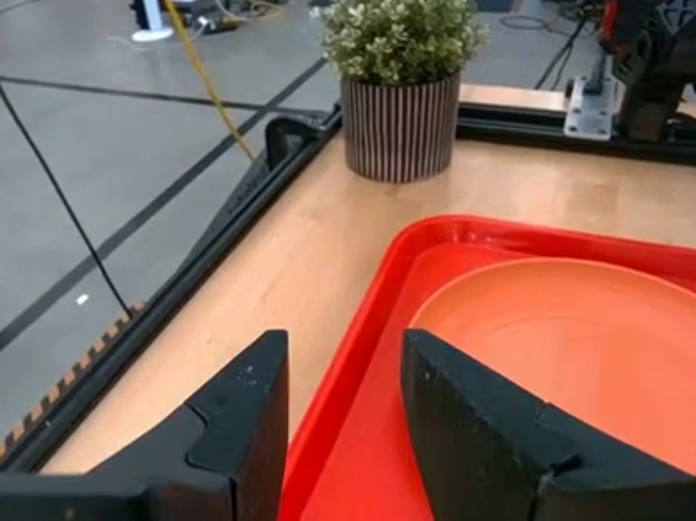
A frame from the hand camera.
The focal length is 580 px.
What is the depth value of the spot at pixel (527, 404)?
about 0.074 meters
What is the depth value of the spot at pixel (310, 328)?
about 0.497 meters
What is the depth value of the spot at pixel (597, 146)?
about 0.711 meters
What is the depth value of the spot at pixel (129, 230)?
about 2.184 meters
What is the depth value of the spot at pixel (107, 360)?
about 0.452 meters
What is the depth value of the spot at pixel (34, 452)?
about 0.383 meters
